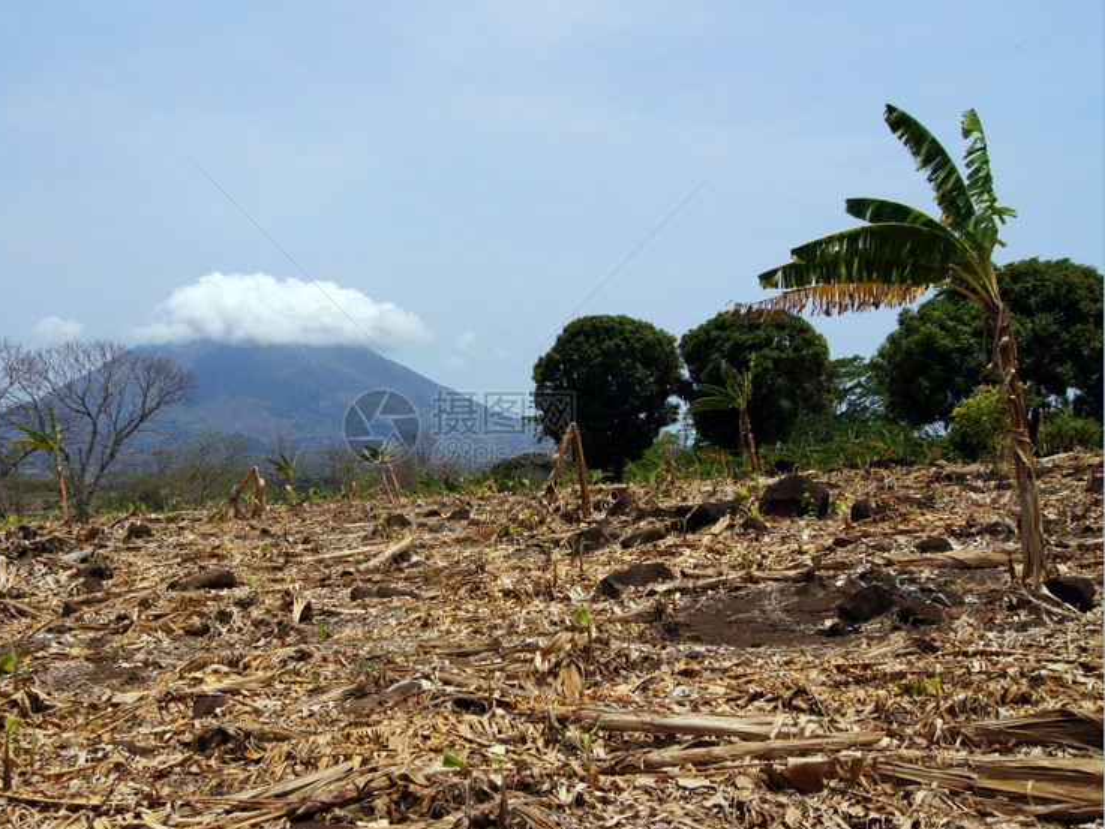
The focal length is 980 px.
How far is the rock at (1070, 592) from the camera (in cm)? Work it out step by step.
Edge pixels: (1046, 580), (1095, 605)
Real size ≈ 35.2 cm
Size in pixels = √((1095 - 1046)² + (605 - 580)²) = 55 px
Depth = focal length × real size / size in pixels = 980 × 35.2 / 55 = 627.2 cm
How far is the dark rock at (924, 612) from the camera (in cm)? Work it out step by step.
Edge pixels: (896, 615), (945, 612)
Real size ≈ 31.4 cm
Size in pixels = √((945 - 896)² + (615 - 612)²) = 49 px
Depth = focal length × real size / size in pixels = 980 × 31.4 / 49 = 628.0 cm
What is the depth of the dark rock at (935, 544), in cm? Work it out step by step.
Edge pixels: (913, 546), (953, 546)
Real size ≈ 33.7 cm
Size in pixels = 953 - 913 = 40 px
Depth = focal length × real size / size in pixels = 980 × 33.7 / 40 = 825.6 cm
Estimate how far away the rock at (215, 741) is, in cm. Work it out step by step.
Edge pixels: (192, 747), (235, 733)
Real size ≈ 24.1 cm
Size in pixels = √((235 - 192)² + (747 - 733)²) = 45 px
Depth = focal length × real size / size in pixels = 980 × 24.1 / 45 = 524.8 cm
